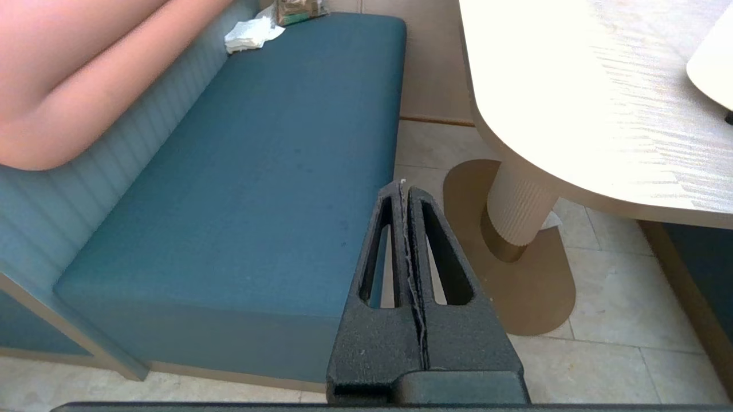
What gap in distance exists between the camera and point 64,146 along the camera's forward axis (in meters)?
0.515

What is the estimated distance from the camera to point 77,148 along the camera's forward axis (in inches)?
20.99

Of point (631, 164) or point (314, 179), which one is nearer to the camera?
point (631, 164)

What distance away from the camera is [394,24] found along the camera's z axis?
126.0 centimetres

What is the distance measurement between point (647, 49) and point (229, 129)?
0.791m

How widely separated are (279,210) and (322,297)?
198mm

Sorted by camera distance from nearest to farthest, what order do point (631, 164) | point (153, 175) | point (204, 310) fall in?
point (631, 164) < point (204, 310) < point (153, 175)

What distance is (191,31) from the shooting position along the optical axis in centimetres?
74.9

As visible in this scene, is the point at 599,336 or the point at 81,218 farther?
the point at 599,336

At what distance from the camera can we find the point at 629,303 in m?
1.099

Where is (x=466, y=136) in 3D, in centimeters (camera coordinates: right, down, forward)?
(42.7, -31.9, 159.4)

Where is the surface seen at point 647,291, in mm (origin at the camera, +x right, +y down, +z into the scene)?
(862, 250, 1127)

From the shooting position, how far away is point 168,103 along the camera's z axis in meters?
0.810

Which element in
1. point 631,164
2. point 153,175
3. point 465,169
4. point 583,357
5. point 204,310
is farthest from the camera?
point 465,169

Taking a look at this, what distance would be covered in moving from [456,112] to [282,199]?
114.7 centimetres

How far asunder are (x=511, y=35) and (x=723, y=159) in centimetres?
31.4

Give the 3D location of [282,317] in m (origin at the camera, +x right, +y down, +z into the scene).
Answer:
(-0.129, 0.163, 0.560)

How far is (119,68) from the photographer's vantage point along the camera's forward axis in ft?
1.939

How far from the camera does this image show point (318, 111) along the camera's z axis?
0.896 metres

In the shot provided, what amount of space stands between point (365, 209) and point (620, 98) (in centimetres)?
41.9

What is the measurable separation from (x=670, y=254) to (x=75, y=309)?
155.1 cm

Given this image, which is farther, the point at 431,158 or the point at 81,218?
the point at 431,158

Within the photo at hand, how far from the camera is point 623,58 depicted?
530 mm
